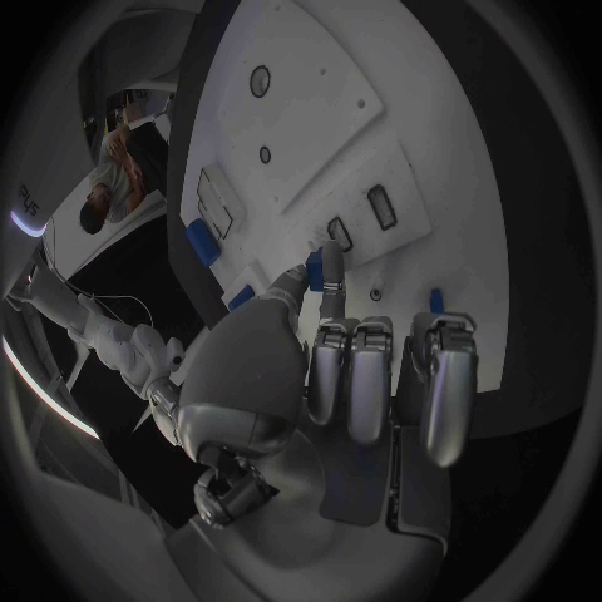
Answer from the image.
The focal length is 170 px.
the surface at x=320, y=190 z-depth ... 0.128m
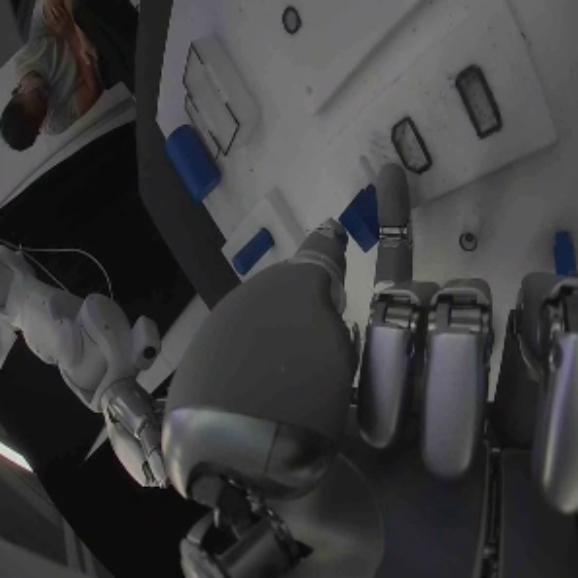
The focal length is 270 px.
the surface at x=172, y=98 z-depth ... 0.265m
